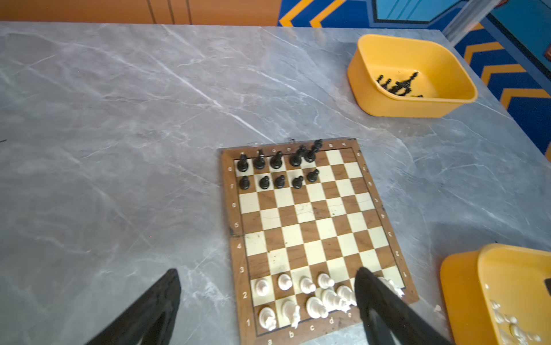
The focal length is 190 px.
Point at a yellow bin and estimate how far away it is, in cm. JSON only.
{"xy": [391, 56], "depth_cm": 44.6}
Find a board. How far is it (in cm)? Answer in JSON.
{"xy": [316, 229], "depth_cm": 27.2}
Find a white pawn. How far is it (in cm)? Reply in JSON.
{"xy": [316, 310], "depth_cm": 21.8}
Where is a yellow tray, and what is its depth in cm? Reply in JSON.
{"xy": [496, 281], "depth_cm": 30.0}
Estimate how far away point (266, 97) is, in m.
0.373
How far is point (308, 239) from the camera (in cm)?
26.4
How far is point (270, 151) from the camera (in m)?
0.310
